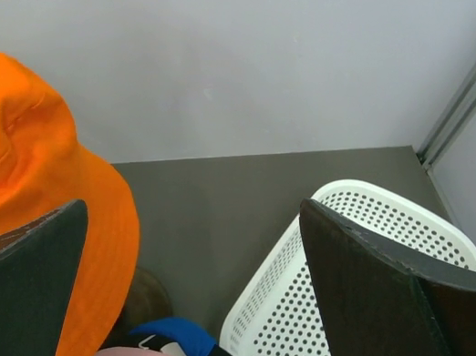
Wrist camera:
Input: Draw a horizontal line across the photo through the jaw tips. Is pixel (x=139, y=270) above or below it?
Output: Pixel (x=139, y=270) appears below the jaw tips in the photo.
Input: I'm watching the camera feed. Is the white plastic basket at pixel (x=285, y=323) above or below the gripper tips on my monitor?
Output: In the picture, the white plastic basket at pixel (x=285, y=323) is below the gripper tips.
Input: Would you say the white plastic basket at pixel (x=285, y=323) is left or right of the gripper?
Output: My answer: right.
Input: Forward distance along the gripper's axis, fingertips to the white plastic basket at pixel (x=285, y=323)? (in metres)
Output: About 0.065 metres along the axis.
